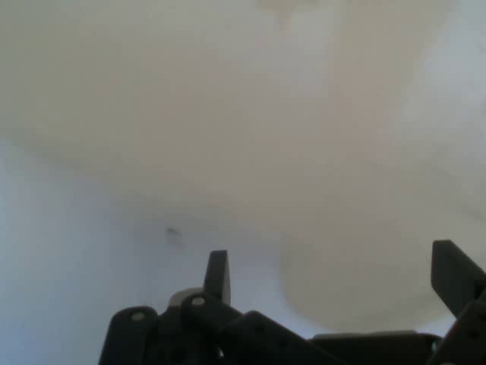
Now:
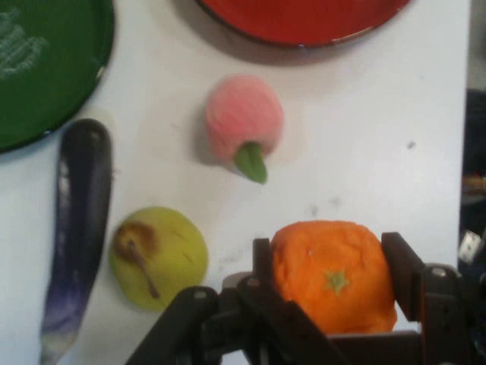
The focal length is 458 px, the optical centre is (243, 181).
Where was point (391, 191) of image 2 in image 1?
out of view
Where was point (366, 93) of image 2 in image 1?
out of view
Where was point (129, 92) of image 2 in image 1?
out of view
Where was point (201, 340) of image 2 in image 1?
moved
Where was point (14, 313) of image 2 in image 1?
out of view
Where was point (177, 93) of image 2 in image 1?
out of view
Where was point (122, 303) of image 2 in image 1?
out of view
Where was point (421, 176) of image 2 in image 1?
out of view
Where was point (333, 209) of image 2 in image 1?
out of view
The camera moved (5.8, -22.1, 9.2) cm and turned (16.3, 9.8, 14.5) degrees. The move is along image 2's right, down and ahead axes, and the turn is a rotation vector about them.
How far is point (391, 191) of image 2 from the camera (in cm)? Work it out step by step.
In image 1: out of view, so can't triangulate
Depth by eye ≈ 40.4 cm
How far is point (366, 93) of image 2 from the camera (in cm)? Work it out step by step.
In image 1: out of view, so can't triangulate
Depth by eye ≈ 41.8 cm
